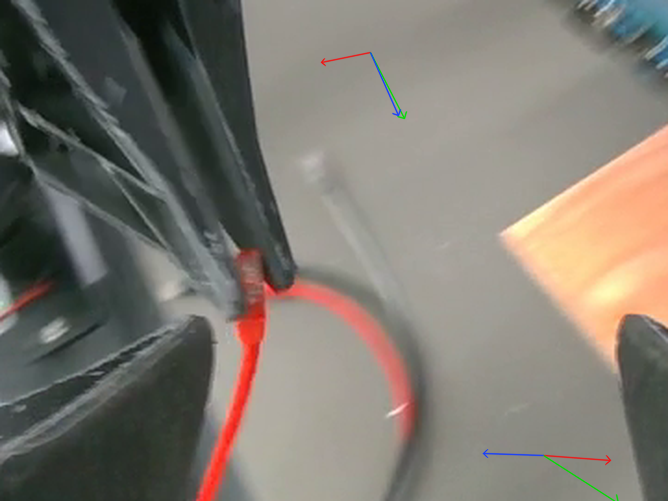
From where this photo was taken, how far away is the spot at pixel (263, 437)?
0.556 m
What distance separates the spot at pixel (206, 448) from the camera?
0.567 m
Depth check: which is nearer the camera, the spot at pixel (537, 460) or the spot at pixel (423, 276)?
the spot at pixel (537, 460)
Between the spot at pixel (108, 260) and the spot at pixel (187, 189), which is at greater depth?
the spot at pixel (108, 260)
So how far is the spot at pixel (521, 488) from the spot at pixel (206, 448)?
0.237 m
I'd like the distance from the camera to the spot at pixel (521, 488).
0.484 m
